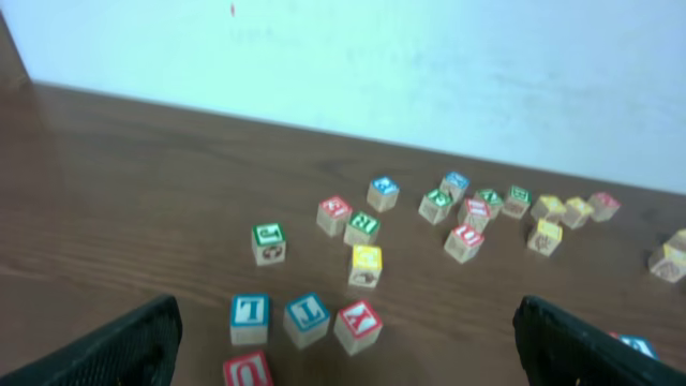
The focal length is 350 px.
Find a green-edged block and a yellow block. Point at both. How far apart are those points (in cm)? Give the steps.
Green-edged block: at (268, 232), depth ~ 36.6 cm
Yellow block: at (366, 252), depth ~ 36.5 cm
Difference across the image ~ 10.4 cm
Depth difference = 36.6 - 36.5 = 0.1 cm
Straight-line distance = sqrt(difference across the image**2 + depth difference**2) = sqrt(10.4**2 + 0.1**2) = 10.4 cm
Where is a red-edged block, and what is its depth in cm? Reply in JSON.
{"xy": [247, 370], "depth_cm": 25.8}
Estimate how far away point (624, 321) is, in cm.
38.7
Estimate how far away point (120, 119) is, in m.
0.533
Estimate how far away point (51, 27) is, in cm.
52.9
